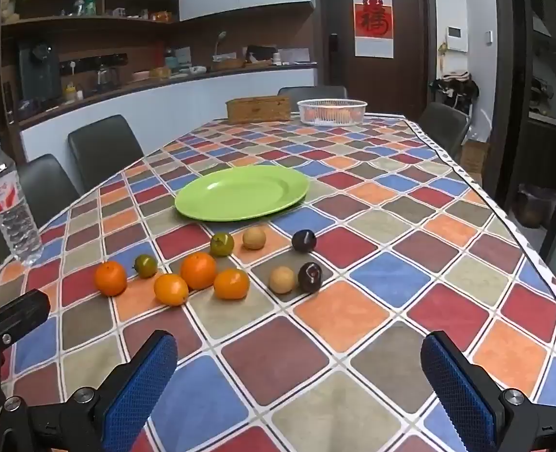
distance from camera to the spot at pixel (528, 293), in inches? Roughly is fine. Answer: The depth is 9 inches.
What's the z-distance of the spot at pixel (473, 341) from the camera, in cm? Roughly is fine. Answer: The camera is 20 centimeters from the spot at pixel (473, 341).
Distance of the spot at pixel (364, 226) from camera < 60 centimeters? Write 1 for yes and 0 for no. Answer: 1
